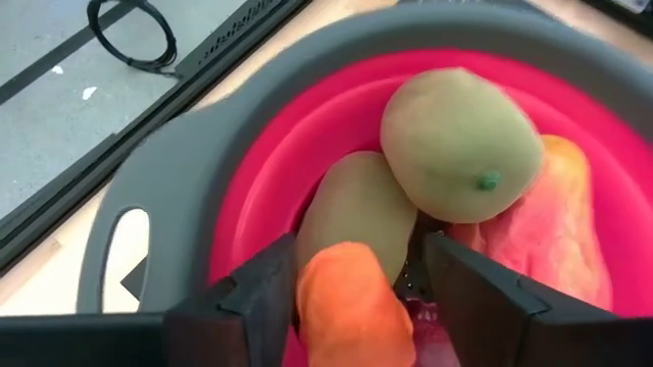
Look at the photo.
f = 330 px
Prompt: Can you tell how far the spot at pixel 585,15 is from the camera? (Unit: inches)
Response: 17.2 inches.

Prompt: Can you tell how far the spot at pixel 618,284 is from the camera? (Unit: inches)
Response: 5.5 inches.

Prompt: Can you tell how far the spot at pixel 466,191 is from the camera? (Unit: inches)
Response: 4.0 inches.

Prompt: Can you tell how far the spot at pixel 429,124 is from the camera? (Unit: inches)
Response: 4.2 inches.

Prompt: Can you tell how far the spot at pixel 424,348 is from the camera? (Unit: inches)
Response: 4.4 inches.

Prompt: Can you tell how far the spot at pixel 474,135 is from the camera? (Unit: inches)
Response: 3.9 inches.

